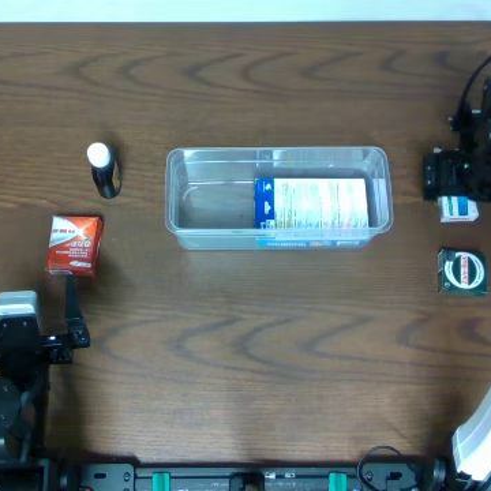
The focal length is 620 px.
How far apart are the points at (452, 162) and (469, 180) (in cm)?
4.9
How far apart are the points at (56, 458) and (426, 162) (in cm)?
62.9
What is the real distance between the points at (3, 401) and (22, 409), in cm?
2.0
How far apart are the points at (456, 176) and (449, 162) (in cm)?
2.1
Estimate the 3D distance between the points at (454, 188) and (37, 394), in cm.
60.7
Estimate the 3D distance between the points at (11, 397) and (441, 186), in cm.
62.0
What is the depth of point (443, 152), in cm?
87.0
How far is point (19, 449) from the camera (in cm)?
61.6
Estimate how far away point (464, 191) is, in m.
0.86
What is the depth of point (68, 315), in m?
0.71
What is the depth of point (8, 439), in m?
0.58
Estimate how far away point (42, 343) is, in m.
0.69
